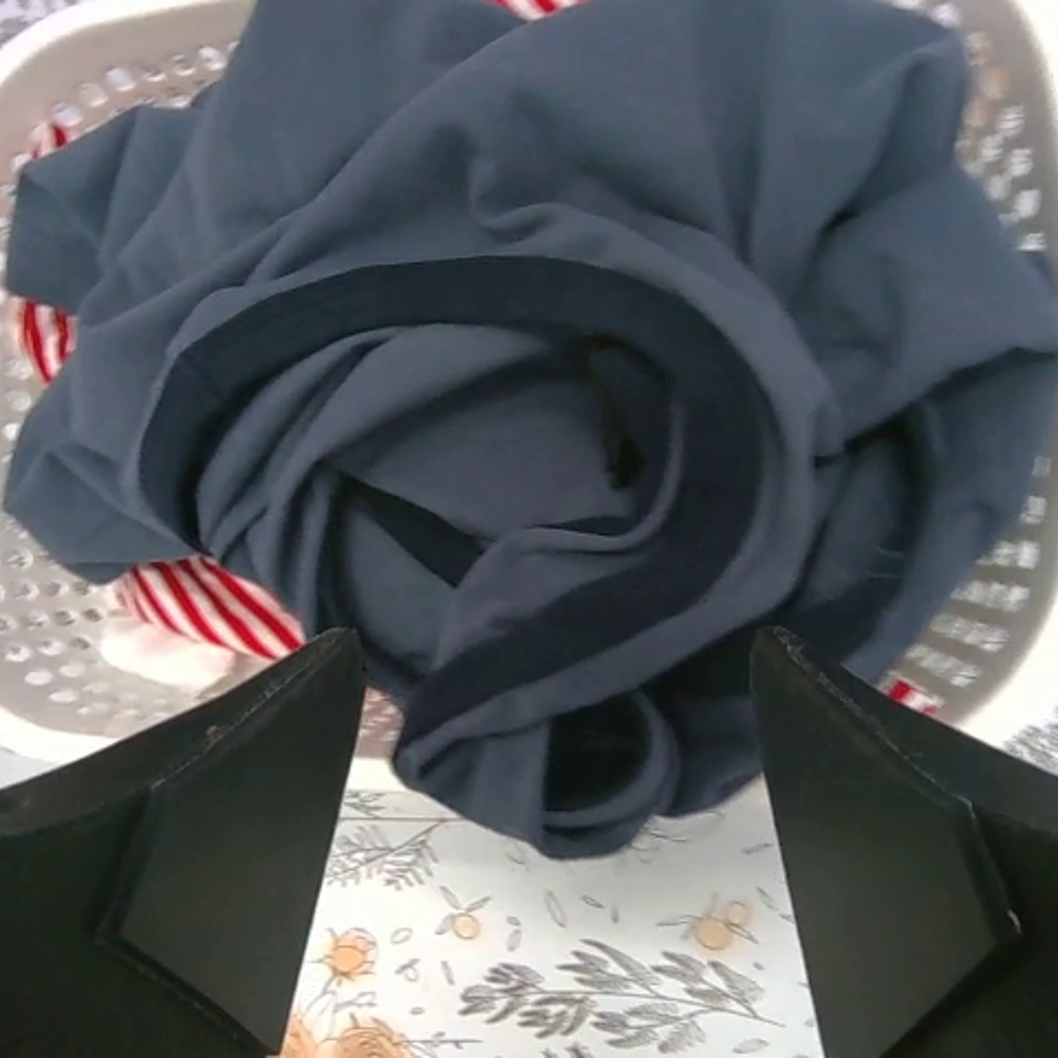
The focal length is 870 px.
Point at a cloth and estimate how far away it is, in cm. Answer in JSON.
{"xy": [558, 351], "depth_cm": 20.6}
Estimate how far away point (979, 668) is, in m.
0.215
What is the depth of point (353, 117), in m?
0.205
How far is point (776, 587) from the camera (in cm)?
18.6
